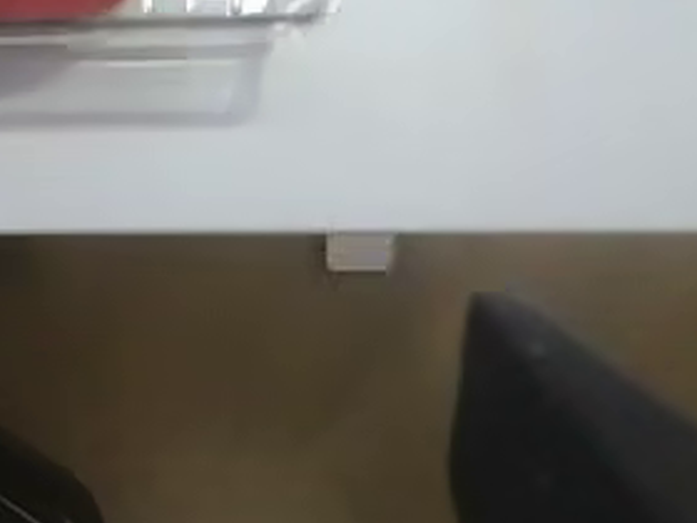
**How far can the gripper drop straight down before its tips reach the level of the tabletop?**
6.8 inches.

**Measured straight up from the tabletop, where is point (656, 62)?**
0.0 inches.

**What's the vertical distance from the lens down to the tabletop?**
11.7 inches.

